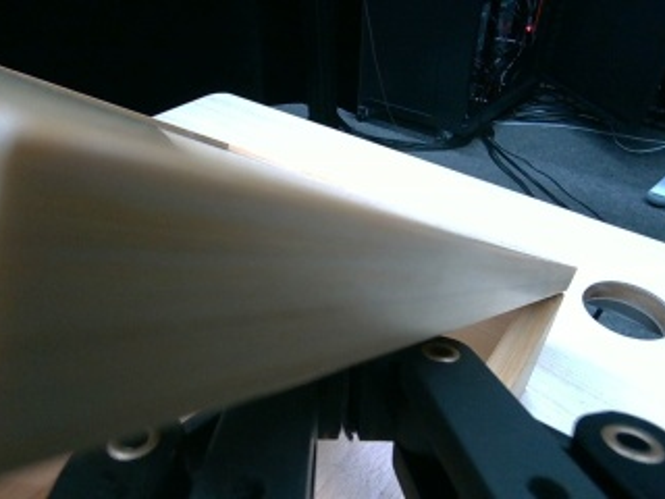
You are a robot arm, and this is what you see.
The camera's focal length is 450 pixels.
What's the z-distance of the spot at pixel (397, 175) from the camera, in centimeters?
Approximately 43.8 cm

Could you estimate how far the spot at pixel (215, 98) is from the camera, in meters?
Approximately 0.604 m

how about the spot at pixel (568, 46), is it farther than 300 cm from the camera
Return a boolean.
False

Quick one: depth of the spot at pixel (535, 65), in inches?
Approximately 84.5 in

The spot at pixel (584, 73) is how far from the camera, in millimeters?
Approximately 1921 mm

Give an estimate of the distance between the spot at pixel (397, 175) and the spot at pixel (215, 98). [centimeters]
Approximately 30.9 cm

